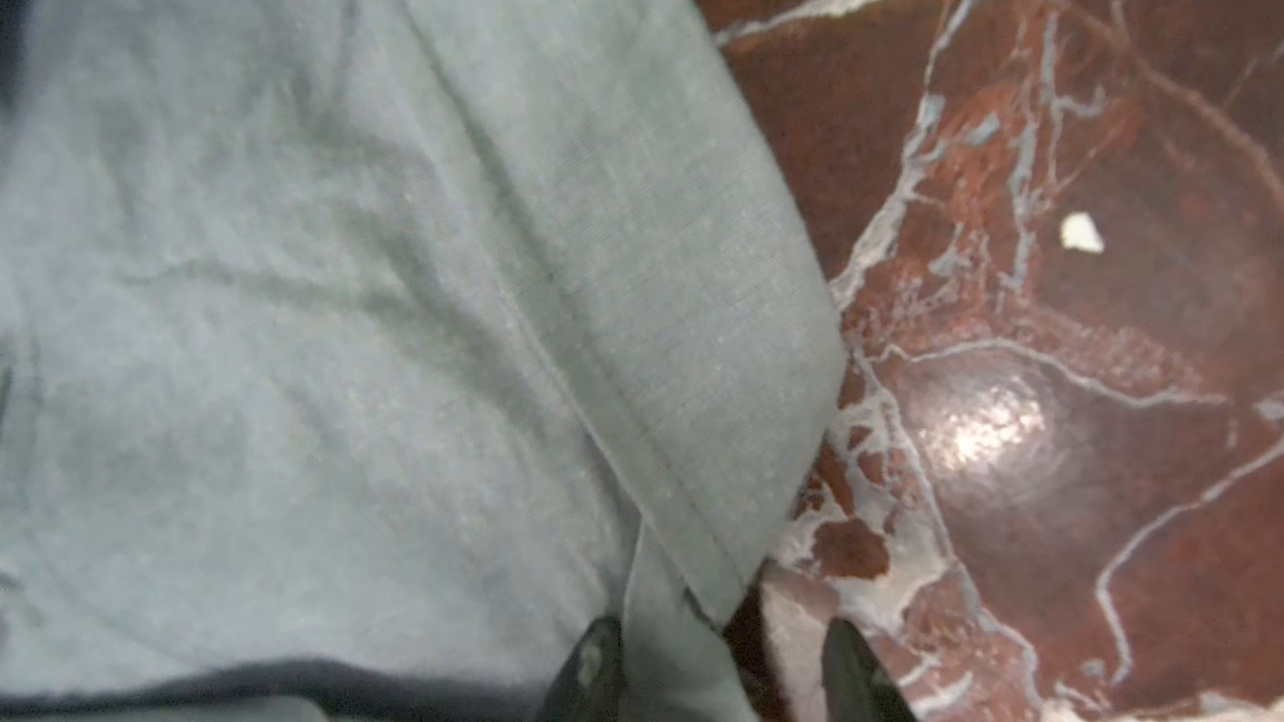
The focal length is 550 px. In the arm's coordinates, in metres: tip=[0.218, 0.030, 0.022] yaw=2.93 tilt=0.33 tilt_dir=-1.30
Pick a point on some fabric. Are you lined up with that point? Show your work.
Fabric: at (400, 358)
Spot straight below the gripper: (708, 644)
Gap right in the image ≈ -0.042 m
Gap up in the image ≈ 0.049 m
Image right, in the arm's axes = (cos(yaw), sin(yaw)) = (cos(2.93), sin(2.93)) = (-0.978, 0.210)
Image up, in the arm's axes = (-sin(yaw), cos(yaw)) = (-0.210, -0.978)
Move = gap right × image right + gap up × image up = -0.042 × (-0.978, 0.210) + 0.049 × (-0.210, -0.978) = (0.031, -0.057) m
New position = tip + move = (0.218, 0.030) + (0.031, -0.057) = (0.249, -0.027) m
Length of the move = √(0.031² + (-0.057)²) = 0.065 m
Lined up (within 0.02 m)? 0.065 ≥ 0.02, so no
